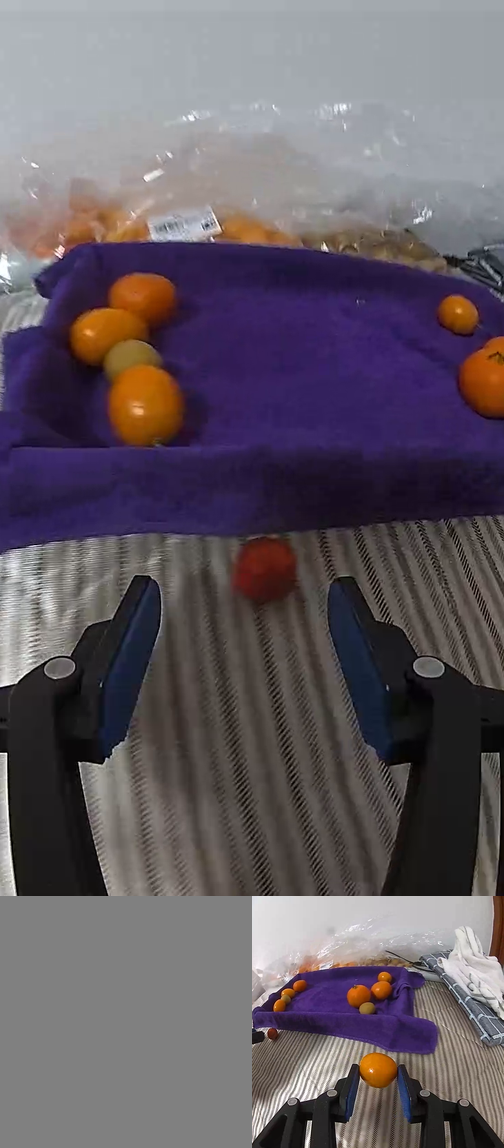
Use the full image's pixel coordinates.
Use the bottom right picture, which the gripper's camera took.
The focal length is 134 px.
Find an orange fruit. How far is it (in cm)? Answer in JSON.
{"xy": [378, 1069], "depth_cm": 9.8}
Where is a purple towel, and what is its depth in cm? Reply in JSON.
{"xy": [332, 1014], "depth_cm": 17.4}
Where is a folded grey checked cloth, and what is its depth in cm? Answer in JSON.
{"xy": [490, 1020], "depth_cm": 16.4}
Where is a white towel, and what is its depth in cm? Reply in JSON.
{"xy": [482, 973], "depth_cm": 18.1}
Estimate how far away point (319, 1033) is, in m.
0.201
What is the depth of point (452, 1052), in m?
0.163
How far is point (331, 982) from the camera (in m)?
0.331
